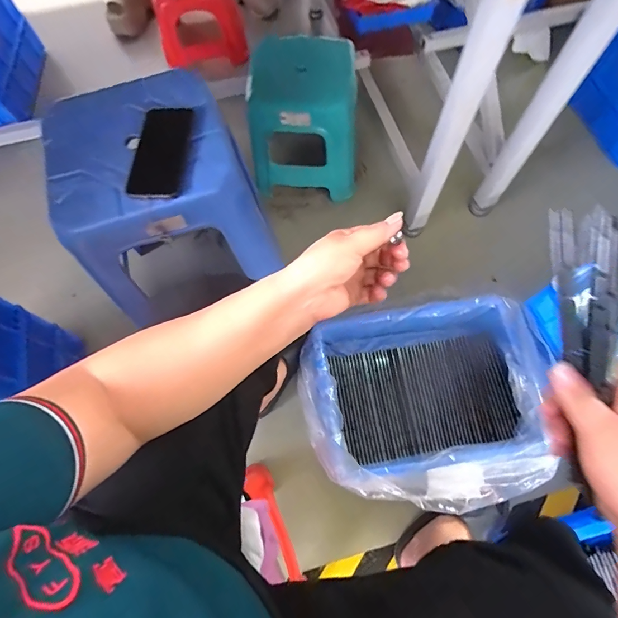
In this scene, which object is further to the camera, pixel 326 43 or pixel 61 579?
pixel 326 43

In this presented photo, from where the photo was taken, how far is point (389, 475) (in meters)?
0.65

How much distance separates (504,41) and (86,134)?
0.64 metres

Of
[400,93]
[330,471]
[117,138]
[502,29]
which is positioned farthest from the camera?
[400,93]

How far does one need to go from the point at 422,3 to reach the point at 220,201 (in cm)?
89.5

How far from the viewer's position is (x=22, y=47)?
43.68 inches

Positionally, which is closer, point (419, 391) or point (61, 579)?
point (61, 579)

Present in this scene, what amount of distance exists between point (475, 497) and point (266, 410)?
41.5cm

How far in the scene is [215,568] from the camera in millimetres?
309

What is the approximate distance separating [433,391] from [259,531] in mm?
450

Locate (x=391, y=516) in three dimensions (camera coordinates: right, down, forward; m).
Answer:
(0.167, 0.416, 0.734)

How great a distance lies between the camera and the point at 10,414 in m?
0.24

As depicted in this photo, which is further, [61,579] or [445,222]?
[445,222]

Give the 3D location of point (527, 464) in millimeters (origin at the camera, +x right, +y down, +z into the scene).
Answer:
(359, 255, 600)

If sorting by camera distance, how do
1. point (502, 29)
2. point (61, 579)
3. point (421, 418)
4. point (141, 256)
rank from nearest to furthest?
point (61, 579), point (502, 29), point (421, 418), point (141, 256)

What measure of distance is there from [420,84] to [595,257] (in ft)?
3.41

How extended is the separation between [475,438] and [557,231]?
0.55 m

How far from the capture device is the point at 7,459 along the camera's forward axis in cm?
23.4

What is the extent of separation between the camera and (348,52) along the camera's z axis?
79.2 cm

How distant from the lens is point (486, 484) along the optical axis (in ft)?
2.03

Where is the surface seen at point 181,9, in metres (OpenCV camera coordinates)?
(-0.351, -0.827, 1.007)

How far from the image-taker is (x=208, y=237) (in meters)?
0.99

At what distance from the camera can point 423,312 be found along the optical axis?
2.511 feet
